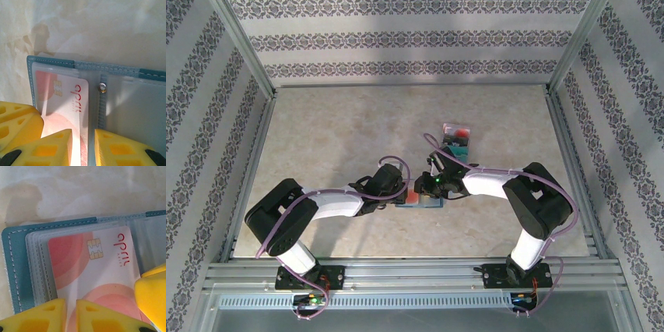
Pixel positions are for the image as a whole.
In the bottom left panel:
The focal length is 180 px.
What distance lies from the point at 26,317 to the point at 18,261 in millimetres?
34

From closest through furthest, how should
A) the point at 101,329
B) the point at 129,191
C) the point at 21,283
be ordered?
the point at 101,329, the point at 21,283, the point at 129,191

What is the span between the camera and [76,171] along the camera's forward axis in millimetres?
121

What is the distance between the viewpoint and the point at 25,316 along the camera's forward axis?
72 millimetres

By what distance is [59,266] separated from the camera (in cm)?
9.8

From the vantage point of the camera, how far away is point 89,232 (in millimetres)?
108

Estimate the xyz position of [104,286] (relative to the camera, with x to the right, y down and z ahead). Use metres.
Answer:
(0.012, 0.021, 0.107)

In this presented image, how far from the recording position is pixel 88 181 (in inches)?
4.90

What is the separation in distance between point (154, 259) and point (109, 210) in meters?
0.047

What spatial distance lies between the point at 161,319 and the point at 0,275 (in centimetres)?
8.3

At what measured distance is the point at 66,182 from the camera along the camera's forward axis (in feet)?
0.386

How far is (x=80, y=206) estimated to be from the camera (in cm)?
12.0

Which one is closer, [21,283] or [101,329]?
[101,329]

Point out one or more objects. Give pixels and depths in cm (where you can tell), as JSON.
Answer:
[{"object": "card holder", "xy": [13, 268], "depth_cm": 9.4}, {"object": "red-orange card", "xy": [95, 263], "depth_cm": 10.7}, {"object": "clear sleeve", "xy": [165, 235]}]

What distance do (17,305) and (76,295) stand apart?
31 millimetres

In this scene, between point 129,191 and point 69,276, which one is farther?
point 129,191

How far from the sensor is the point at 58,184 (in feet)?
0.378

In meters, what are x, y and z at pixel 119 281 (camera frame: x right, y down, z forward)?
(0.021, 0.019, 0.111)
